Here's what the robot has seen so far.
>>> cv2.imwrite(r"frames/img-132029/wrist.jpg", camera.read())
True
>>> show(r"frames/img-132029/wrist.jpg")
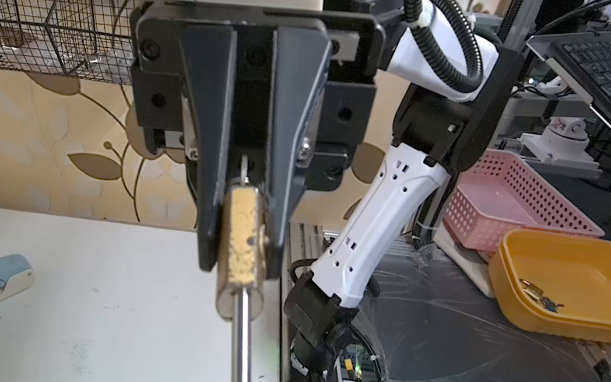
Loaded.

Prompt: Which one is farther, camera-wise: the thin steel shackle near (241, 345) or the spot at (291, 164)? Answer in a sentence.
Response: Looking at the thin steel shackle near (241, 345) and the spot at (291, 164), the one further back is the spot at (291, 164).

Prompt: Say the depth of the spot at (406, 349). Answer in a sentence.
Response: The distance between the lens and the spot at (406, 349) is 0.640 m.

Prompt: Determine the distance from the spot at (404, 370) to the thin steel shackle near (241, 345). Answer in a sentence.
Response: Taking depth into account, the spot at (404, 370) and the thin steel shackle near (241, 345) are 0.591 m apart.

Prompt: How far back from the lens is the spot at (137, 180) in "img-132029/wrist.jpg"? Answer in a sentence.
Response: The distance from the camera to the spot at (137, 180) in "img-132029/wrist.jpg" is 0.777 m.

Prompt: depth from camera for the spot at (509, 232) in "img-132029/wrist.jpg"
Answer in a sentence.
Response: Relative to the camera, the spot at (509, 232) in "img-132029/wrist.jpg" sits at a depth of 0.767 m.

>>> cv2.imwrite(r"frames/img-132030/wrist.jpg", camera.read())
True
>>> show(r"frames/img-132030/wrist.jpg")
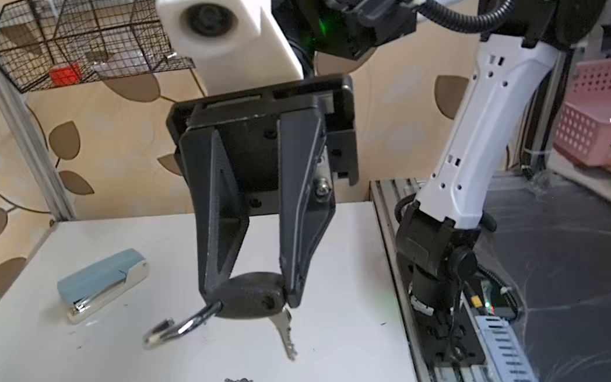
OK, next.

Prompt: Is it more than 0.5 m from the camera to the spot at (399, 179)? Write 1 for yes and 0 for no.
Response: 1

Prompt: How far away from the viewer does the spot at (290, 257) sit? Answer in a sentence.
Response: The camera depth at the spot at (290, 257) is 0.160 m.

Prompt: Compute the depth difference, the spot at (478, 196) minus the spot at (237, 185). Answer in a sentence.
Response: How much farther the spot at (478, 196) is than the spot at (237, 185) from the camera: 0.268 m.

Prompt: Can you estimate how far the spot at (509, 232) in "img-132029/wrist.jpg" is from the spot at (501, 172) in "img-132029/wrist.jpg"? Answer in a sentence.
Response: Going straight from the spot at (501, 172) in "img-132029/wrist.jpg" to the spot at (509, 232) in "img-132029/wrist.jpg" covers 0.394 m.

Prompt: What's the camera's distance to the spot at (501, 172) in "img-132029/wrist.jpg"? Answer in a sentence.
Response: The distance between the lens and the spot at (501, 172) in "img-132029/wrist.jpg" is 1.117 m.

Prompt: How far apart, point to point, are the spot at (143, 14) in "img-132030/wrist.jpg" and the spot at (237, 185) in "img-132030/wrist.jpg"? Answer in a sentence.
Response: The 3D distance between the spot at (143, 14) in "img-132030/wrist.jpg" and the spot at (237, 185) in "img-132030/wrist.jpg" comes to 0.569 m.

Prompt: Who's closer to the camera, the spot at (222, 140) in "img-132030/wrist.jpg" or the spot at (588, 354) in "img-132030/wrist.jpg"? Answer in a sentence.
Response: Checking the spot at (222, 140) in "img-132030/wrist.jpg" against the spot at (588, 354) in "img-132030/wrist.jpg", the one with less depth is the spot at (222, 140) in "img-132030/wrist.jpg".

